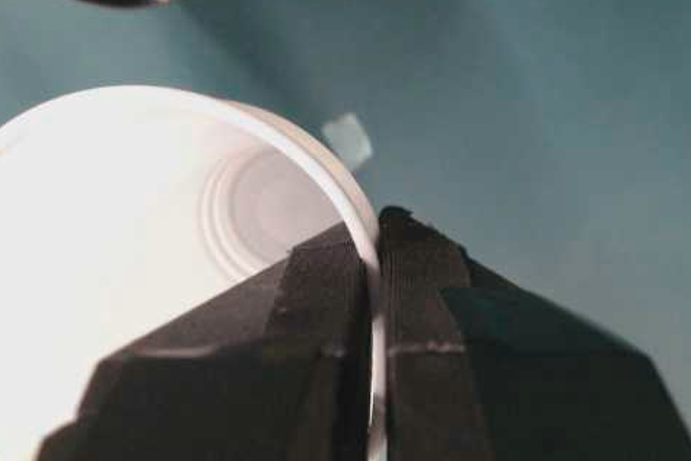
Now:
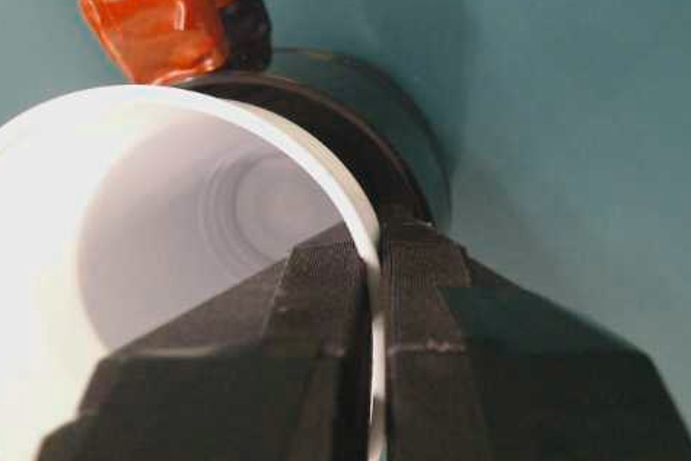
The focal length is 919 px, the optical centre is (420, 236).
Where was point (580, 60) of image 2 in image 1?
out of view
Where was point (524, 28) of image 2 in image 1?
out of view
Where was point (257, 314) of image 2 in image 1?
on the gripper
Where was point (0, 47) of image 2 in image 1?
out of view
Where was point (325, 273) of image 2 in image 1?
on the gripper
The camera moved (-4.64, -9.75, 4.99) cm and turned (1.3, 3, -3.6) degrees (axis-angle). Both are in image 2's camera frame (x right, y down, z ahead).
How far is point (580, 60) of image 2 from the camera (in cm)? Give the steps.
Match in image 1: out of view, so can't triangulate
Depth ~ 21.8 cm
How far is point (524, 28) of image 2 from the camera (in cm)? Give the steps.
Match in image 1: out of view, so can't triangulate
Depth ~ 21.7 cm
